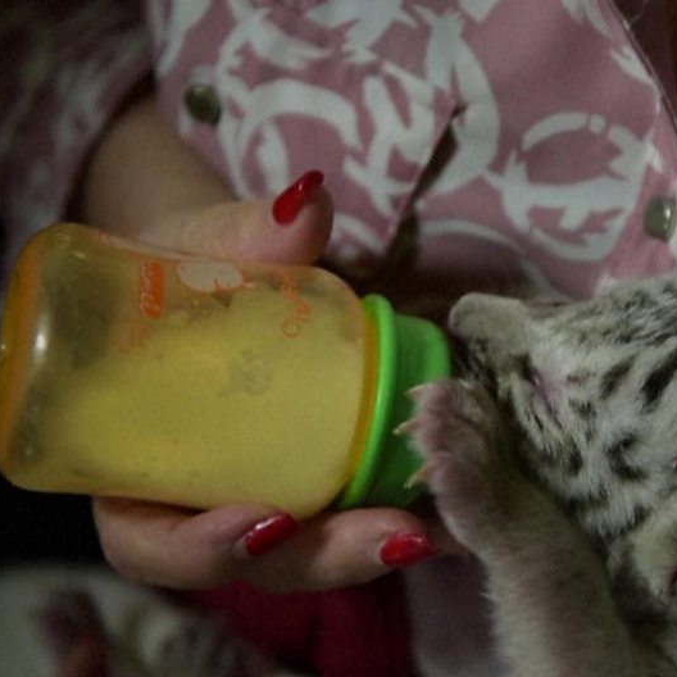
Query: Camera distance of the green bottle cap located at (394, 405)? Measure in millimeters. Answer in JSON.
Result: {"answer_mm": 354}
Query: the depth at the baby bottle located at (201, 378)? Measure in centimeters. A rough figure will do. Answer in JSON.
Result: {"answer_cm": 34}
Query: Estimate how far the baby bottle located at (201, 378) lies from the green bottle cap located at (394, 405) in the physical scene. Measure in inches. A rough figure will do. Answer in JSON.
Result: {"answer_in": 2}
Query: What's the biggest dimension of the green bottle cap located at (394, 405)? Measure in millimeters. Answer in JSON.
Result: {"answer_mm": 47}
